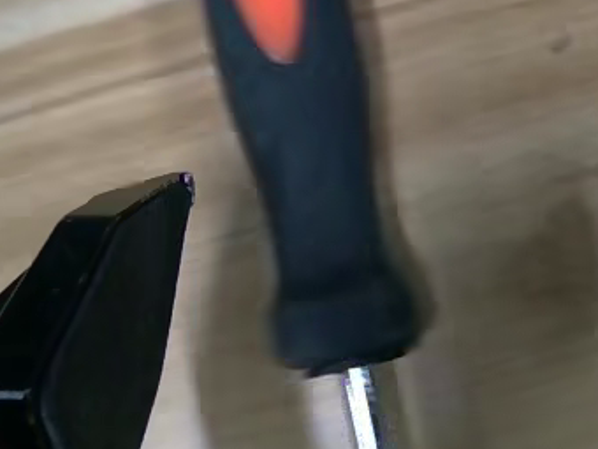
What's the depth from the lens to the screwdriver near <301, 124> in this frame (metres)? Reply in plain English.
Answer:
In this image, the depth of the screwdriver near <301, 124> is roughly 0.117 m.
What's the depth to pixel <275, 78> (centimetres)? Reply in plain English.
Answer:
Looking through the camera, pixel <275, 78> is about 11.8 cm away.
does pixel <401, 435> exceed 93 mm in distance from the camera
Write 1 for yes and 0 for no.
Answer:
1
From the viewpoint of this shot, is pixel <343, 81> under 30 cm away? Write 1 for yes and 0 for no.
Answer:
1
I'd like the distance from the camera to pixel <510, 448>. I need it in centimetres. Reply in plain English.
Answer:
Seen from the camera, pixel <510, 448> lies at a depth of 11.7 cm.
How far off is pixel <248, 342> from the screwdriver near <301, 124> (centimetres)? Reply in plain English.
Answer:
The screwdriver near <301, 124> and pixel <248, 342> sit about 4.1 cm from each other.
